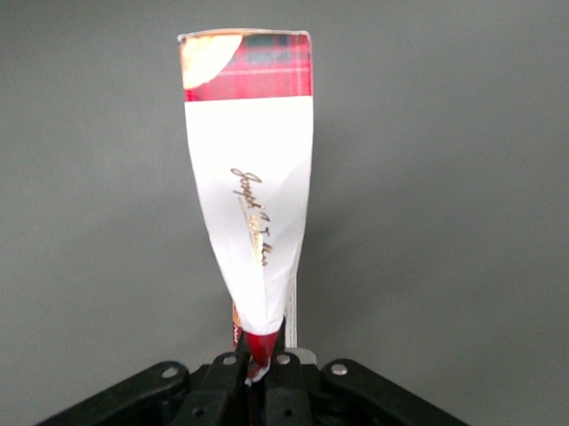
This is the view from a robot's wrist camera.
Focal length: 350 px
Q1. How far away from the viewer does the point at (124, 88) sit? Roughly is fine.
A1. 29cm

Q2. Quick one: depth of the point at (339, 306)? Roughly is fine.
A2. 33cm

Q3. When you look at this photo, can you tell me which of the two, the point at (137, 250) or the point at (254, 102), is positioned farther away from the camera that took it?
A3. the point at (137, 250)

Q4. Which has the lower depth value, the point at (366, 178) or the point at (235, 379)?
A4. the point at (235, 379)

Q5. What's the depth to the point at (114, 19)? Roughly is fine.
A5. 28cm

